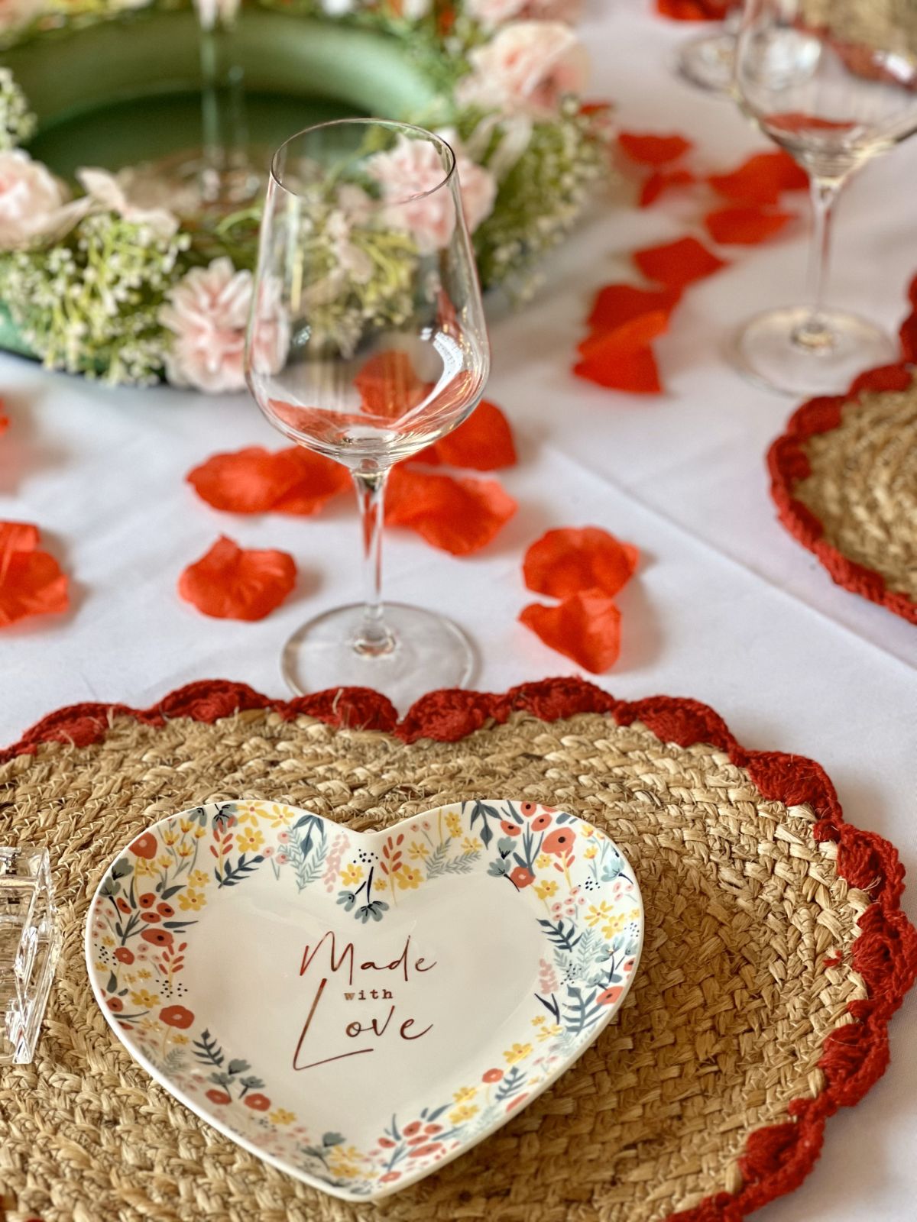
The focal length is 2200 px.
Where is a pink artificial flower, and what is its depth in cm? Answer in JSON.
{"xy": [218, 329], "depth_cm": 100.5}
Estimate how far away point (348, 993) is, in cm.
75.3
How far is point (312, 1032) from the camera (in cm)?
74.3
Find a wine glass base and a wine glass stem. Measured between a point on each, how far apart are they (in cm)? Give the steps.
Wine glass base: pixel (383, 674), depth: about 90.0 cm
Wine glass stem: pixel (373, 535), depth: about 87.8 cm
Gap in the image plane: about 5.6 cm
Depth gap = 90.0 - 87.8 = 2.2 cm
Distance = sqrt(gap in the image plane^2 + depth gap^2) = sqrt(5.6^2 + 2.2^2) = 6.0 cm
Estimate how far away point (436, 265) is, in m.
0.816
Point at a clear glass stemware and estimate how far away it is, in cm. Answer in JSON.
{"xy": [368, 363], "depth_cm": 84.3}
